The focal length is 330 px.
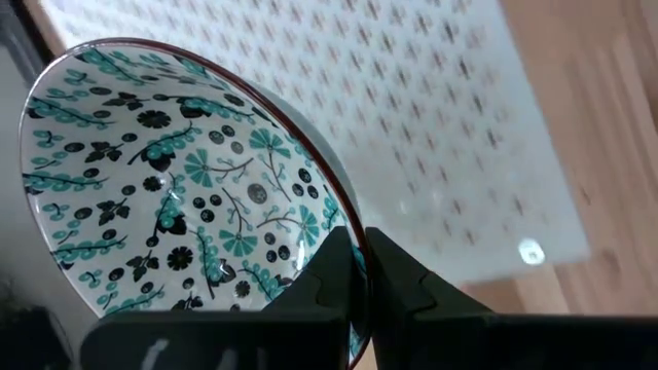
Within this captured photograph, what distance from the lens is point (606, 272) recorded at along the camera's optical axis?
0.270m

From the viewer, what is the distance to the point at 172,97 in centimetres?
12.4

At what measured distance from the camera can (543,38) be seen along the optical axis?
240 mm

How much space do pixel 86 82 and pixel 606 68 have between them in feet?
1.004

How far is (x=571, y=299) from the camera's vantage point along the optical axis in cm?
28.5

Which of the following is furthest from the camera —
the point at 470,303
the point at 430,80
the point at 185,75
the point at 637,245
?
the point at 637,245

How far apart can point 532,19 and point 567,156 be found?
107 millimetres

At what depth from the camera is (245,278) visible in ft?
0.490

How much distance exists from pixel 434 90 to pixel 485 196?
120 mm

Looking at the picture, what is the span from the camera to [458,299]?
0.206ft

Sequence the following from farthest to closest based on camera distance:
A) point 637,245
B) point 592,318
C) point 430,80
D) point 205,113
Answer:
point 637,245, point 430,80, point 205,113, point 592,318

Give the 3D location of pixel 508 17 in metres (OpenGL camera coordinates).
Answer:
(0.130, 0.125, -0.243)

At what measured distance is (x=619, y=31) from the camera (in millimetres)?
225

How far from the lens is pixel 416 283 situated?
6.9cm

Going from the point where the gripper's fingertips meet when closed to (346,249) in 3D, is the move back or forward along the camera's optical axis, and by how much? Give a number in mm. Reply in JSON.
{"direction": "back", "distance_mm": 22}

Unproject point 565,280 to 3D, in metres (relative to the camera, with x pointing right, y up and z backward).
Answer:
(0.200, -0.079, -0.281)

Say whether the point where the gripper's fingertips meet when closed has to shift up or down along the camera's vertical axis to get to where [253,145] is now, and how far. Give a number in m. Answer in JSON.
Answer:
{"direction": "up", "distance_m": 0.036}

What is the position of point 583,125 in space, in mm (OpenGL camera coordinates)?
(189, 47, -247)

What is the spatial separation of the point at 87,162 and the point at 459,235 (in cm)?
27.7

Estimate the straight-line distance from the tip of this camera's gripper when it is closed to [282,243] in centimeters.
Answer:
4.9

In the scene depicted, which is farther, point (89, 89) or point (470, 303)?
point (89, 89)

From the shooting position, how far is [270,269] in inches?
5.83

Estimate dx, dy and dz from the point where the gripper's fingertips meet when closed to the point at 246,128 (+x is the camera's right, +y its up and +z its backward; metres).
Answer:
(-0.043, 0.042, -0.020)

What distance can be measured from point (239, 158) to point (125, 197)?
5.2cm

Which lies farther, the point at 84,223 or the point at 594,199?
the point at 594,199

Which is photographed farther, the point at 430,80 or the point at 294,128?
the point at 430,80

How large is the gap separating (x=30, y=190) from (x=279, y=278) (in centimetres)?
9.9
